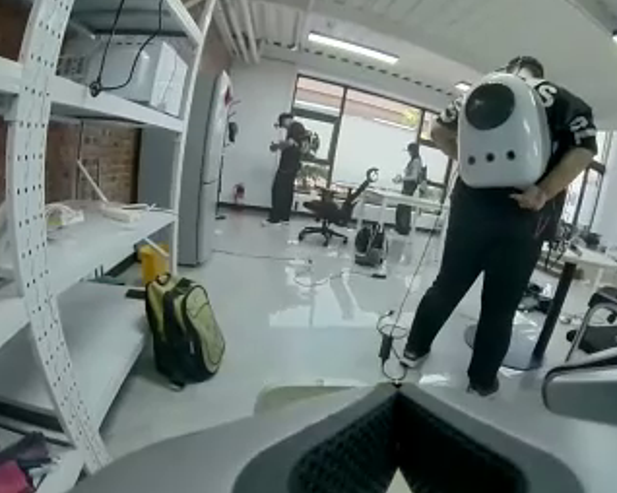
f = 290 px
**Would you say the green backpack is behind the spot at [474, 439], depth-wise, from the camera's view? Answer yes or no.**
Yes.

